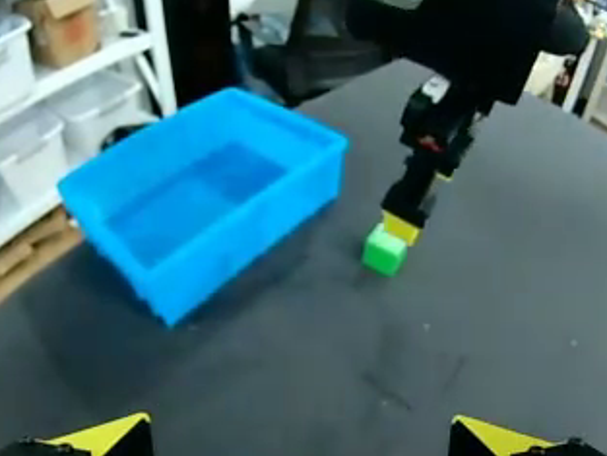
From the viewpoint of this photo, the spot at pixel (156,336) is 30.4 cm away.
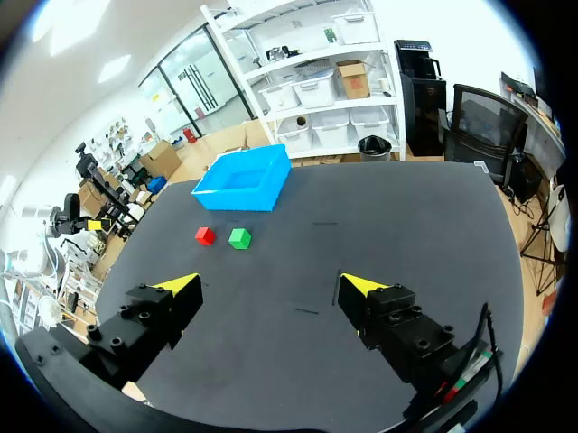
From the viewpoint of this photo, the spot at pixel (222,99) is 319.7 cm away.
